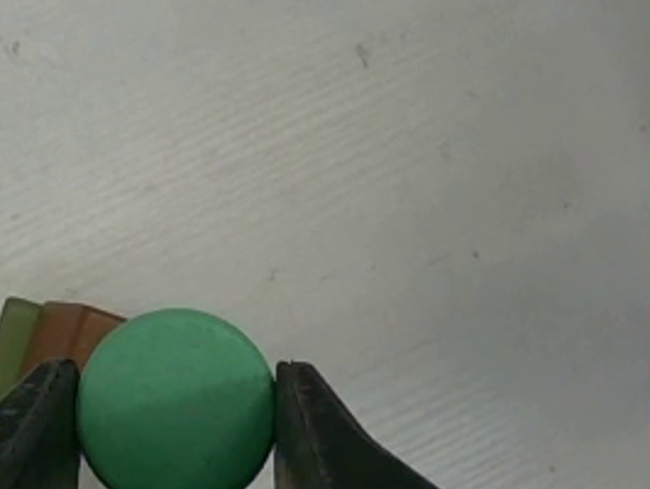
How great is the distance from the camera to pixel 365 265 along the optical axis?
27.9 cm

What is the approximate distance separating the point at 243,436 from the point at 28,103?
155mm

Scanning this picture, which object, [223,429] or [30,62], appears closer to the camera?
[223,429]

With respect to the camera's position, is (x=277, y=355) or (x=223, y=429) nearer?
(x=223, y=429)

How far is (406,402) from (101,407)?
0.506 feet

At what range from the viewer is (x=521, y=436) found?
28.5cm

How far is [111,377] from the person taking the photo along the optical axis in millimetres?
135

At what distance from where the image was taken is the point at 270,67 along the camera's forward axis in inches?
11.04

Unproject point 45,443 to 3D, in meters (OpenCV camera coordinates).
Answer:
(-0.035, 0.025, 0.115)

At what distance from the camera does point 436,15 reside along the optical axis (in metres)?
0.300

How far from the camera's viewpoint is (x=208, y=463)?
0.441 ft

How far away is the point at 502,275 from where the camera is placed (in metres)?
0.292

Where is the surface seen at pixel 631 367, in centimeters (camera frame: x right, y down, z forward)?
(9.3, 3.8, 30.1)

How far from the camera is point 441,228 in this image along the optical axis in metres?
0.289

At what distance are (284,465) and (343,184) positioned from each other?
0.546ft

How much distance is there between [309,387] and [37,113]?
0.159 metres

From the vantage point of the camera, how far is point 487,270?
0.291 m

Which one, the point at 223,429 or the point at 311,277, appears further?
the point at 311,277

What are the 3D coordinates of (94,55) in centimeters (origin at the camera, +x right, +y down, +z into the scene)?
(-6.5, -5.3, 26.5)

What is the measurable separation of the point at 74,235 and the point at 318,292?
0.232ft

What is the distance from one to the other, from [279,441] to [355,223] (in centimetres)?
15.4
